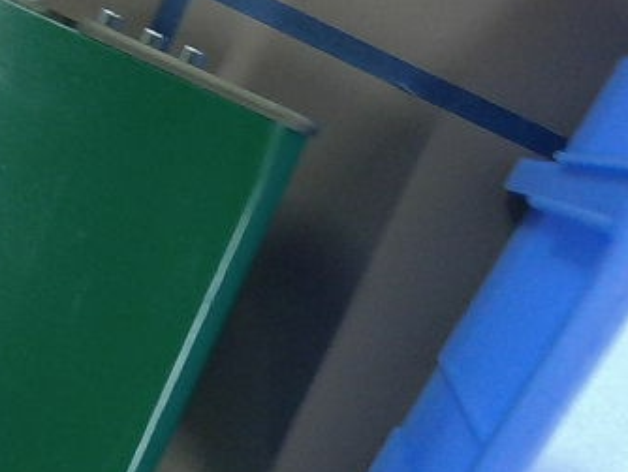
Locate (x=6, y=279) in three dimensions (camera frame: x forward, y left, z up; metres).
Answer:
(0.282, 0.101, -0.014)

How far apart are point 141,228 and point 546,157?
0.536ft

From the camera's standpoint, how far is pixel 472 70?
346 millimetres

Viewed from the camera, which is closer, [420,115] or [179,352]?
[179,352]

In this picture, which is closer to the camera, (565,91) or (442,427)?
(442,427)

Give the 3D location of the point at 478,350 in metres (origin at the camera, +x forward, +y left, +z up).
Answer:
(0.304, -0.057, -0.040)

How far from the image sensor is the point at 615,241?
8.63 inches

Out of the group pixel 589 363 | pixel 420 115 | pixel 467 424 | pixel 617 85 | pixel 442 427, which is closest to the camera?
pixel 589 363

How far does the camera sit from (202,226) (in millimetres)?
283

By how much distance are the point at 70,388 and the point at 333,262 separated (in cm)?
11.9

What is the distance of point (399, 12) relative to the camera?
343mm

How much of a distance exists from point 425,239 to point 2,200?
0.537ft

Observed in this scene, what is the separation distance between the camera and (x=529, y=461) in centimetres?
22.0

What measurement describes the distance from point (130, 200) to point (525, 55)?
16.4cm

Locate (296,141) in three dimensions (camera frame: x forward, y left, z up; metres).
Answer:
(0.284, 0.006, 0.030)

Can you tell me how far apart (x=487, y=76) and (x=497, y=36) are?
0.59 inches

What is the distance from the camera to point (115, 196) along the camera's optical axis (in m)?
0.28

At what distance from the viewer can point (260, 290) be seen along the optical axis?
355 mm

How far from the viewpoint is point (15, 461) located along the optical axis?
28.9cm

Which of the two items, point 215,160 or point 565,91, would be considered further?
point 565,91

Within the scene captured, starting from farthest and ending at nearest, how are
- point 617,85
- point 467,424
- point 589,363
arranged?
point 617,85 > point 467,424 > point 589,363

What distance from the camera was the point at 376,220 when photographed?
352 mm

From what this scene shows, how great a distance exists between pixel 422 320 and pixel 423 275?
0.02m
